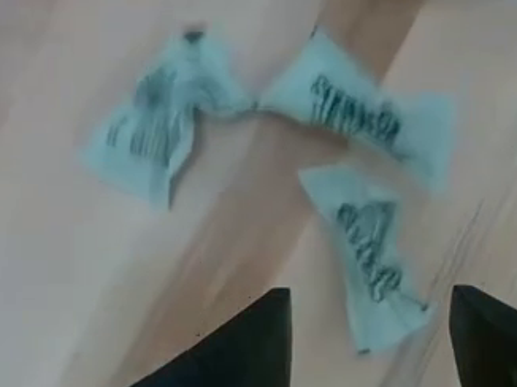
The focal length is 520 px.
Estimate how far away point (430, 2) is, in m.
0.157
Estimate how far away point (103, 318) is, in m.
0.148
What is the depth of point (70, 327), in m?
0.148
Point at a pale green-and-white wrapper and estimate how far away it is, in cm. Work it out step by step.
Location: (356, 205)
Edges: (341, 166), (399, 341)
Apparent size = sqrt((399 - 341)**2 + (341 - 166)**2) = 184 px
Real size ~ 5.3 cm
Depth = focal length * real size / apparent size = 520 * 5.3 / 184 = 15.0 cm
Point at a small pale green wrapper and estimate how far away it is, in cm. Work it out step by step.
Location: (138, 151)
Edges: (116, 186), (227, 54)
Apparent size = sqrt((227 - 116)**2 + (186 - 54)**2) = 172 px
Real size ~ 5.0 cm
Depth = focal length * real size / apparent size = 520 * 5.0 / 172 = 15.1 cm
